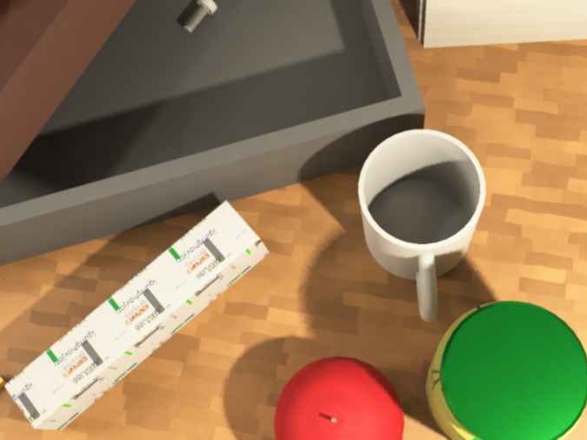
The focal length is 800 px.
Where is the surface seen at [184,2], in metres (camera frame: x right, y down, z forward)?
(-0.087, -0.174, 0.641)

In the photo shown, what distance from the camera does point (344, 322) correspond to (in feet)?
1.83

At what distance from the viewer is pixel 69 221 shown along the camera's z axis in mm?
550

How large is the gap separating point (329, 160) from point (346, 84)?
0.248ft

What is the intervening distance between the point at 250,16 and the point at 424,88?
0.492 feet

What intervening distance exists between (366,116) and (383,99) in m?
0.09

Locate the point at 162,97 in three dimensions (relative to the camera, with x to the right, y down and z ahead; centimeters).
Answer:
(-10.1, -9.5, 62.0)

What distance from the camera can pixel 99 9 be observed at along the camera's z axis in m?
0.55

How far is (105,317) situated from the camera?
53.4cm

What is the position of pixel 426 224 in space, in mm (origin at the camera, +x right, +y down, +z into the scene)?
(95, 3, 566)

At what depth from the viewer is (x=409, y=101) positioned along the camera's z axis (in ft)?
1.70

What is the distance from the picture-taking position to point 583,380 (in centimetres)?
39.9

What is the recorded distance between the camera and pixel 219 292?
570 mm

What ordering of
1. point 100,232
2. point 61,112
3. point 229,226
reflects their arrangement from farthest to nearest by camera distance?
point 61,112 > point 100,232 > point 229,226

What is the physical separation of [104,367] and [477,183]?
0.877 feet

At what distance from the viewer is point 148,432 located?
55.5 cm

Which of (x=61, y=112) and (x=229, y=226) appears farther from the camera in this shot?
(x=61, y=112)

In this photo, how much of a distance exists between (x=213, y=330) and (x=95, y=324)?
83mm

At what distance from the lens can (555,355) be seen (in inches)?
15.91

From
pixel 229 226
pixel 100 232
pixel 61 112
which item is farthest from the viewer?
pixel 61 112

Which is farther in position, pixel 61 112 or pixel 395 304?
pixel 61 112

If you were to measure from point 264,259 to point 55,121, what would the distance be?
0.656 ft
